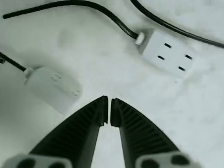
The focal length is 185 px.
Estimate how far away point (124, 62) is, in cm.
19.0
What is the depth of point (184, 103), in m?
0.207
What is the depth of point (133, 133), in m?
0.097
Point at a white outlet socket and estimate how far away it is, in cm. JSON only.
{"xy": [167, 53], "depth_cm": 16.9}
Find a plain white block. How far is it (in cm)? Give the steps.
Location: (52, 85)
Opposite edges: (32, 71), (75, 101)
Apparent size = sqrt((75 - 32)^2 + (101 - 71)^2) = 52 px
Actual size ≈ 4.8 cm
Distance from the camera = focal length * actual size / apparent size = 185 * 4.8 / 52 = 17.1 cm
